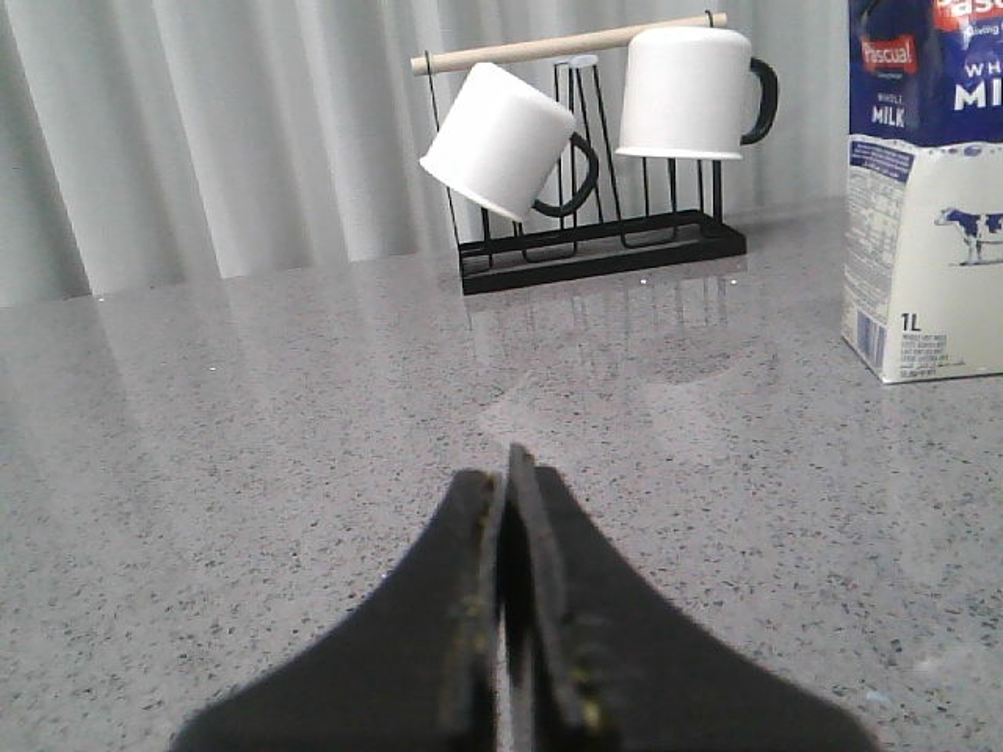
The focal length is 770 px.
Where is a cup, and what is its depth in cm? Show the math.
Position in the image: (503, 137)
Edges: (486, 207), (549, 98)
Size in the image = √((549 − 486)² + (207 − 98)²) = 126 px
Physical size ≈ 8.6 cm
Distance = focal length × physical size / size in the image = 770 × 8.6 / 126 = 52.6 cm
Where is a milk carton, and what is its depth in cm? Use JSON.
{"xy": [925, 191], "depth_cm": 32.9}
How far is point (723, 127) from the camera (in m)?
0.551
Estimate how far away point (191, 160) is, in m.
0.750
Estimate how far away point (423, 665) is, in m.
0.065
